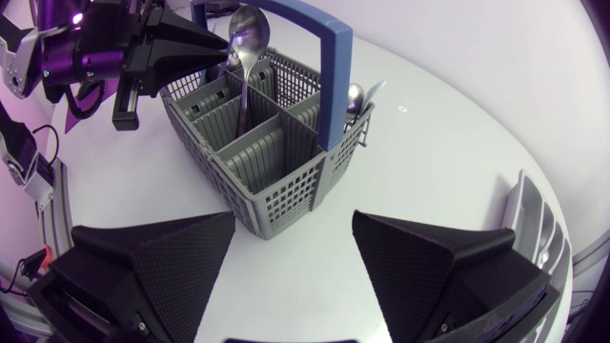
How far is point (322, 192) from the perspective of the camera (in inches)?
9.06

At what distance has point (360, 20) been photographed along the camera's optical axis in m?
0.569

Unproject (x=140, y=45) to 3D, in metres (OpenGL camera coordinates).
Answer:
(-0.139, 0.103, -0.136)

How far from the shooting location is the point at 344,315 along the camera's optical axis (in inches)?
7.19

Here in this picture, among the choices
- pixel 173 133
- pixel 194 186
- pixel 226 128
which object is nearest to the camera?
pixel 226 128

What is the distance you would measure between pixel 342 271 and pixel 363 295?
0.039m

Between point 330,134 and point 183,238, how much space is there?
0.388ft

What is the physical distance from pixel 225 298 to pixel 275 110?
0.205 m

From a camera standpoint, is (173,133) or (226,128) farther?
(173,133)

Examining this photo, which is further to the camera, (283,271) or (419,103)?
(419,103)

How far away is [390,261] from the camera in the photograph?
0.071 metres

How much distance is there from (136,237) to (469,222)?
374 millimetres

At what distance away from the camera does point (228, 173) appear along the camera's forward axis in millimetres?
150

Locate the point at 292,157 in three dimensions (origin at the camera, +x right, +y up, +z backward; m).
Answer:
(-0.004, 0.003, -0.222)

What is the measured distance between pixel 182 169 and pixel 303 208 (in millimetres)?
188

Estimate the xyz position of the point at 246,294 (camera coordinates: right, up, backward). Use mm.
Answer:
(-53, -143, -195)

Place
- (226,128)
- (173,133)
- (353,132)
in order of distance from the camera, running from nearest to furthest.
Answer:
(353,132), (226,128), (173,133)

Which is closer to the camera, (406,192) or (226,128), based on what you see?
(226,128)

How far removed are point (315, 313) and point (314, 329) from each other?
1.8 cm

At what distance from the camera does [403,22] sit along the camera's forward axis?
47.7 centimetres

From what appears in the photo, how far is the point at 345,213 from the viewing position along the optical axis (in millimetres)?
256

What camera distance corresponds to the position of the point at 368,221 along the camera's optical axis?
0.294 feet

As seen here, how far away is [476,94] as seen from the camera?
0.439 meters
